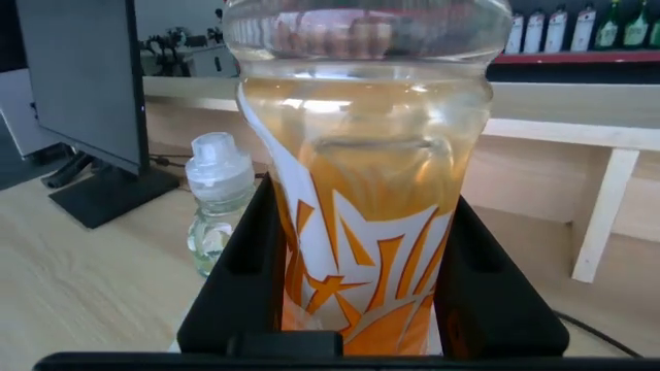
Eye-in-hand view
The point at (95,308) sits 35cm from the camera.
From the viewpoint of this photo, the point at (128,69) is 41cm away.
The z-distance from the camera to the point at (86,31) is 44cm.
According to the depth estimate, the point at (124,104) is 43cm from the camera.
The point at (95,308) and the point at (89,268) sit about 8cm from each other.
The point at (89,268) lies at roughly 41cm from the camera.
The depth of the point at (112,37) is 41cm.
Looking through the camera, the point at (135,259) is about 42cm away.
